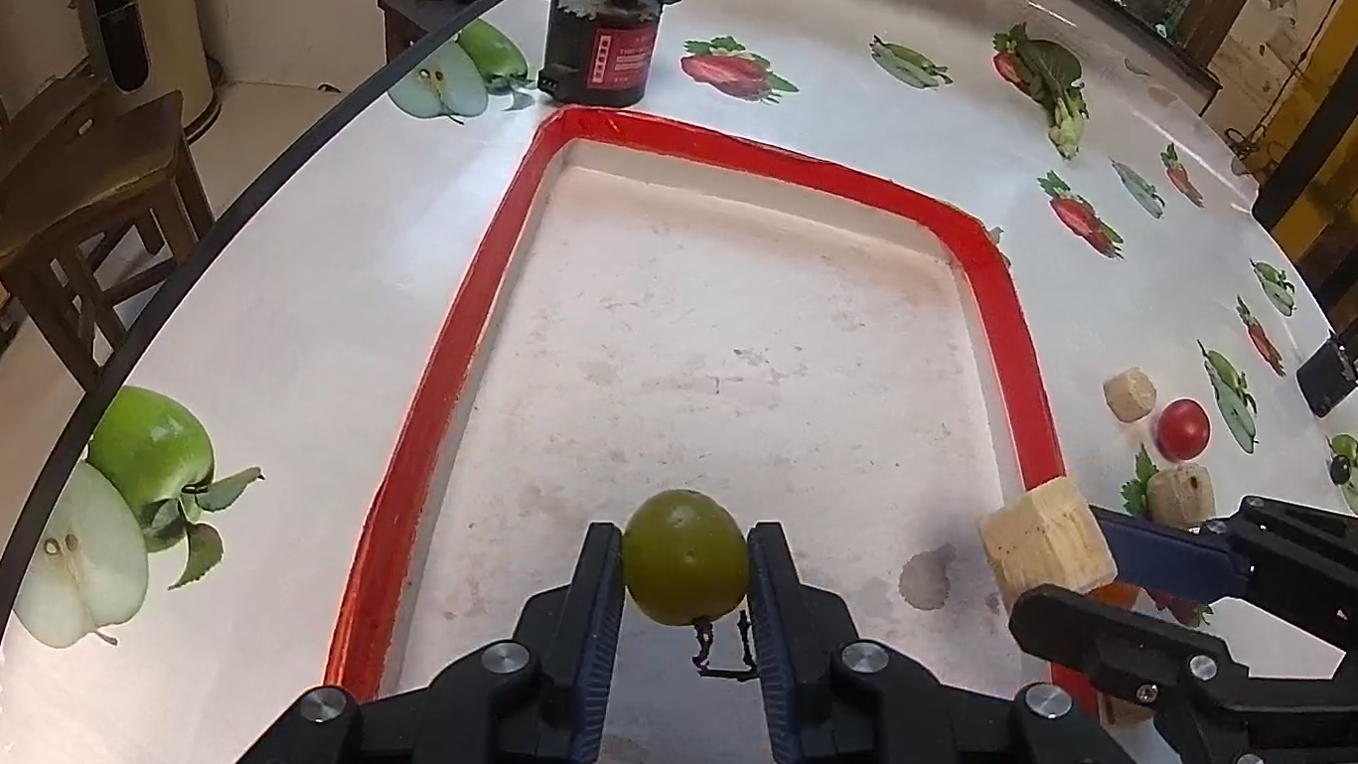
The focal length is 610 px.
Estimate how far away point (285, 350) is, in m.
0.172
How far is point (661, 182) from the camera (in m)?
0.263
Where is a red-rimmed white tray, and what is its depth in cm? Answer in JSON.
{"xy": [434, 586], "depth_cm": 15.0}
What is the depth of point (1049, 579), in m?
0.122
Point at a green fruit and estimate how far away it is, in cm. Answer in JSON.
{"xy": [682, 541], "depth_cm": 11.3}
